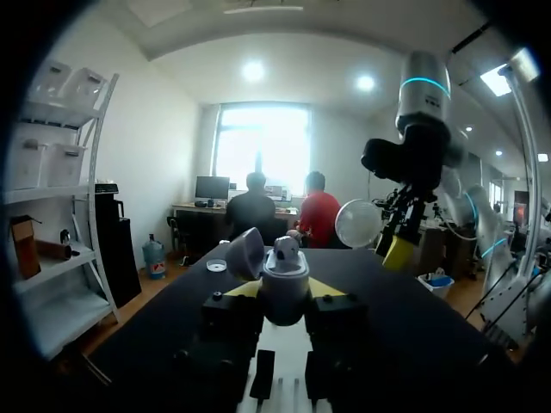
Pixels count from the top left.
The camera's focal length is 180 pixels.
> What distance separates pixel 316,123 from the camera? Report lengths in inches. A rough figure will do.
109 inches
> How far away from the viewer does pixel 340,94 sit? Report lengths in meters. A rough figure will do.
2.26 meters
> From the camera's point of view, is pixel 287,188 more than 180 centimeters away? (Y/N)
Y
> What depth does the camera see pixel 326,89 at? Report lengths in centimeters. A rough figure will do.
221 centimeters
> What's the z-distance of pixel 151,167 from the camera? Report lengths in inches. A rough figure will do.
69 inches
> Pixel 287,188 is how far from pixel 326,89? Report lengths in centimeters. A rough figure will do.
168 centimeters
